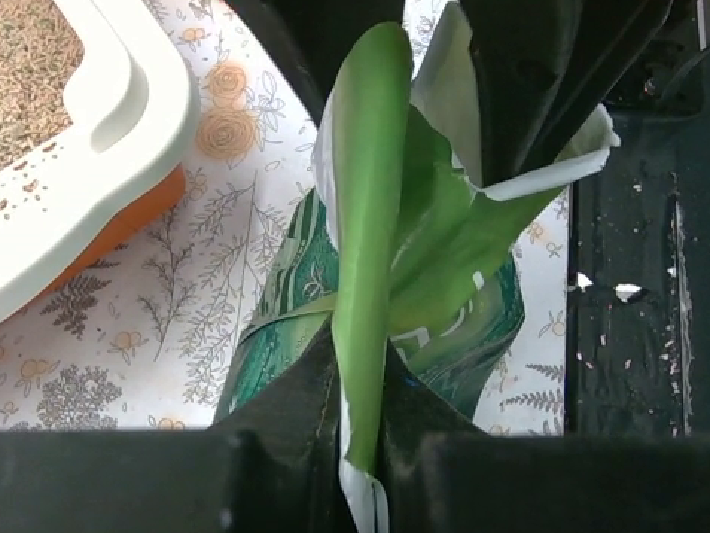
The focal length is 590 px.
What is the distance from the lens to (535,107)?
0.124 m

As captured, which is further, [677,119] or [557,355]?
[677,119]

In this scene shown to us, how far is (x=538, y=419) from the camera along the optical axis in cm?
33.7

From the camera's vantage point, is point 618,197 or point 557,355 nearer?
point 557,355

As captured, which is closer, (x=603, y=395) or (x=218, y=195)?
(x=603, y=395)

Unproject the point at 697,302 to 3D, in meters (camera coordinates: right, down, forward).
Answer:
(0.209, 0.022, 0.352)

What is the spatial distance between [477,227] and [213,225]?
25.4cm

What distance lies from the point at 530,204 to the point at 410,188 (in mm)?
46

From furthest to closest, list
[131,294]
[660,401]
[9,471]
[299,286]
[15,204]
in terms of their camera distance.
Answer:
[131,294]
[660,401]
[15,204]
[299,286]
[9,471]

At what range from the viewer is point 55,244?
10.45 inches

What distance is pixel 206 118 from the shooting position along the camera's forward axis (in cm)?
40.8

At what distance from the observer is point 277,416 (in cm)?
8.4

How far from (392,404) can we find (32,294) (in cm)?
24.0

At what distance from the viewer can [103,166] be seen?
0.274 meters

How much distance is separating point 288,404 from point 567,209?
32.6 cm

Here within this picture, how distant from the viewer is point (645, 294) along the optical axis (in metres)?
0.357

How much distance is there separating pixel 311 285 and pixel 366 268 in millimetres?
148

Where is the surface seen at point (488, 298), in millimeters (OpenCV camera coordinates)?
(46, 11, 202)

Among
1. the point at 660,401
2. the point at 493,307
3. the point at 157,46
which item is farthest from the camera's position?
the point at 660,401

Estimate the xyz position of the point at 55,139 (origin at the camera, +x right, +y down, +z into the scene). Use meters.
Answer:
(-0.148, -0.063, 0.288)

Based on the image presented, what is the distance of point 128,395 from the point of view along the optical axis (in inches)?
13.93

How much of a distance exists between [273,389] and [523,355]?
11.00 inches

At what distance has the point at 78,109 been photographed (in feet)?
0.891
